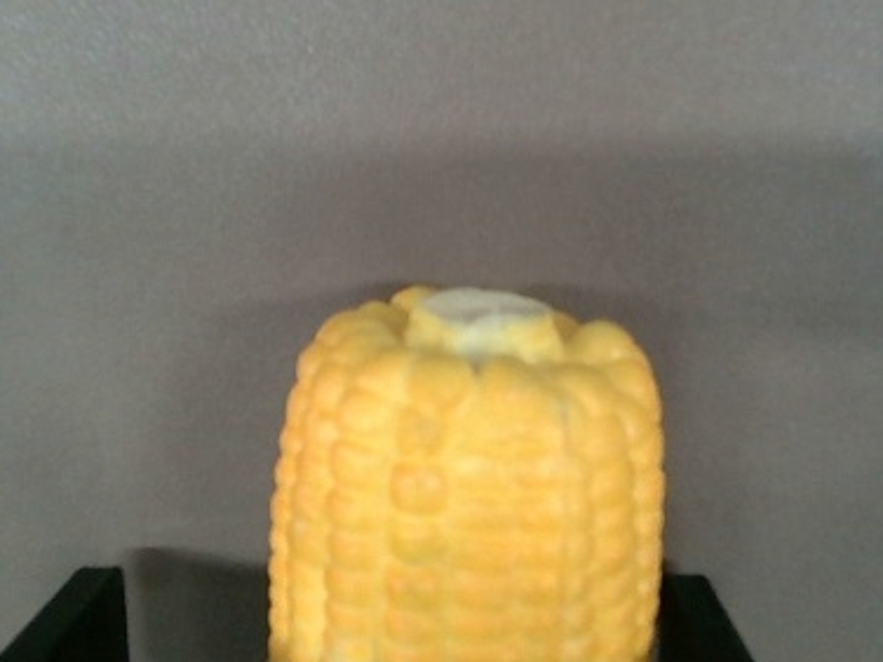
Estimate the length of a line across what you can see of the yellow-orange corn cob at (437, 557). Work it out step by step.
True size ≈ 4.9 cm
Endpoints: (271, 552), (661, 566)
Size in the image = √((661 - 271)² + (566 - 552)²) = 390 px
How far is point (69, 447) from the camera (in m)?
0.15
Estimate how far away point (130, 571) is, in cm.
15.0
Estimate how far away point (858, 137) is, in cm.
13.6
